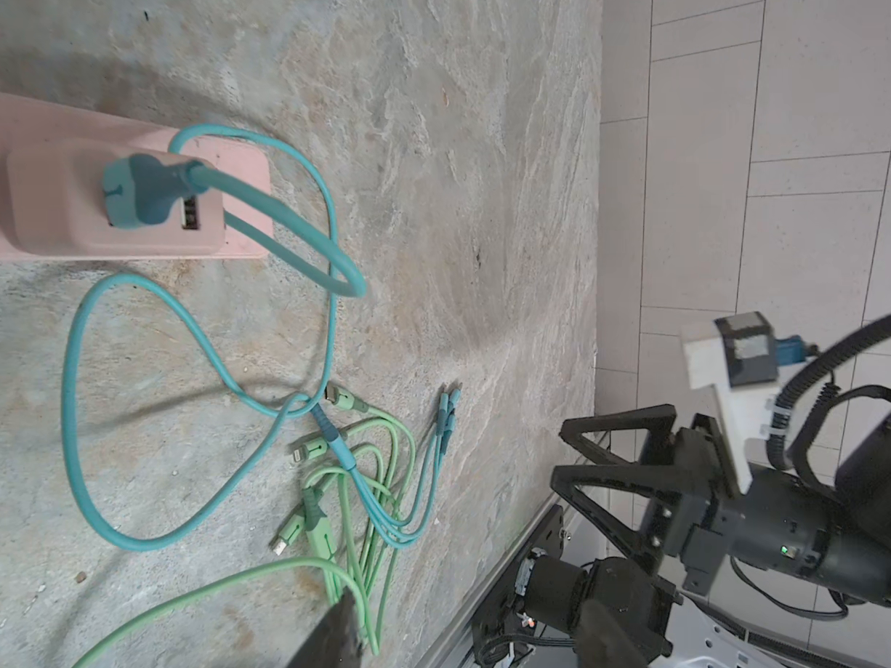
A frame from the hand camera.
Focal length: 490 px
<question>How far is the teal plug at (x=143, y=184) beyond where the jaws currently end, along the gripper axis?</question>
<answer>Around 45 millimeters forward.</answer>
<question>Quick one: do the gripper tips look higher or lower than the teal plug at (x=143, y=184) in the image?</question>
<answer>The gripper tips are lower in the image.</answer>
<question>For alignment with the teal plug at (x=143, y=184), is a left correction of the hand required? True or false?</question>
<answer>true</answer>
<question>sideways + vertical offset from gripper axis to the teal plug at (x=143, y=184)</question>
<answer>Move the gripper 70 millimeters left and 69 millimeters up.</answer>
